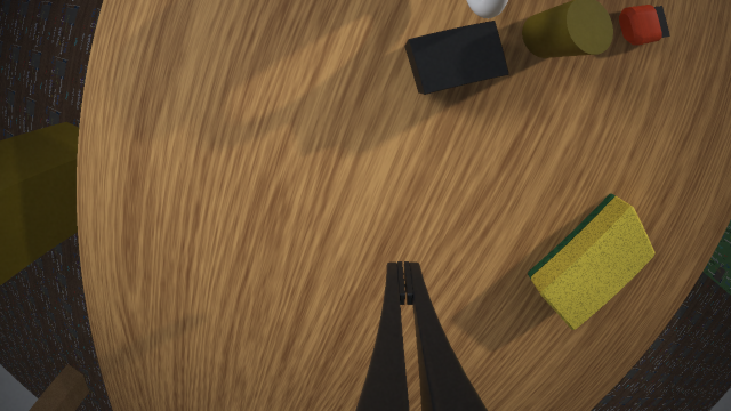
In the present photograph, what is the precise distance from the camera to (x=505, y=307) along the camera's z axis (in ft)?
0.802

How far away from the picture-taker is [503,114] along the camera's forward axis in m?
0.194

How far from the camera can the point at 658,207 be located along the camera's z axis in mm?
207

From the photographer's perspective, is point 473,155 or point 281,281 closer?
point 473,155

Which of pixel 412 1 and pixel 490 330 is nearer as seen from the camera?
pixel 412 1

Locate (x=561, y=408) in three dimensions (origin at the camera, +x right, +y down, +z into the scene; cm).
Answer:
(22.6, 23.4, 29.6)

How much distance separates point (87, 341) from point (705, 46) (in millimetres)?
2831

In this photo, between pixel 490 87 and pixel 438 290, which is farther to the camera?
pixel 438 290

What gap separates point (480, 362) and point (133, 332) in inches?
13.86

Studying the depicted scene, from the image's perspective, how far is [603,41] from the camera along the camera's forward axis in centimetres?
12.3

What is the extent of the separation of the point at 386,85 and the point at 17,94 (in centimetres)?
211.8

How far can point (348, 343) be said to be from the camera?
0.264 metres

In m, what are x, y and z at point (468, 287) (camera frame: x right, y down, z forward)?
(0.077, 0.061, 0.239)

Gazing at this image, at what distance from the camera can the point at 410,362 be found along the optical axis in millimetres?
269

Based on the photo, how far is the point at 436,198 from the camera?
0.708ft

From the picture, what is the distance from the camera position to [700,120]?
177 millimetres

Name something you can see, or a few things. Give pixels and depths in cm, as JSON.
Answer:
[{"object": "sponge", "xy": [593, 262], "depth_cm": 19.4}, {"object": "block", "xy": [456, 57], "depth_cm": 15.4}, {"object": "cylinder", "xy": [569, 30], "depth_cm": 12.3}, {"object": "plug", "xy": [643, 24], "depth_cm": 14.6}]

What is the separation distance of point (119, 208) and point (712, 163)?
523mm
